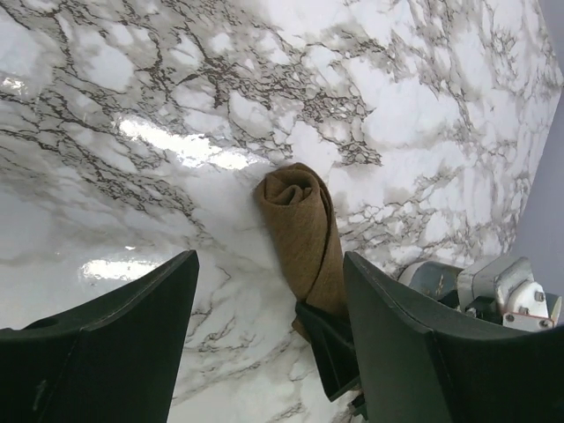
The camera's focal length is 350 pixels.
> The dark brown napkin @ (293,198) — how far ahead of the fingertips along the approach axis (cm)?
approximately 8.6 cm
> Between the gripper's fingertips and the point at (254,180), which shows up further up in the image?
the point at (254,180)
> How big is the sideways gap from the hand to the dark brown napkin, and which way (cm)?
1.3 cm right
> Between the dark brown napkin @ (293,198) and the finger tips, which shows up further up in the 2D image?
the dark brown napkin @ (293,198)
